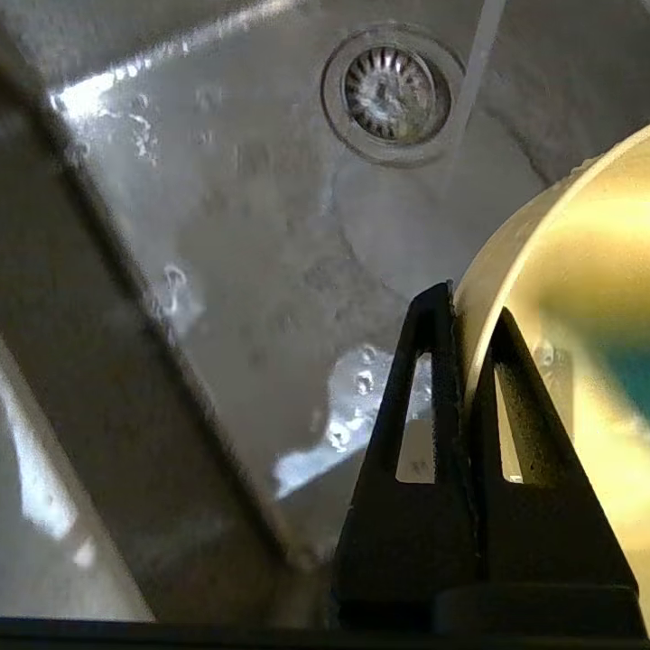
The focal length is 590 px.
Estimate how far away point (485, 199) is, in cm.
44.2
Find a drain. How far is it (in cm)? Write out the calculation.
Position in the image: (392, 75)
Endpoints: (323, 78), (449, 108)
Apparent span = sqrt((449 - 323)**2 + (108 - 78)**2) = 130 px
Real span ~ 9.8 cm
Depth = focal length * real span / apparent span = 590 * 9.8 / 130 = 44.5 cm
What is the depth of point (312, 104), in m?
0.435
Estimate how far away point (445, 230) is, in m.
0.434
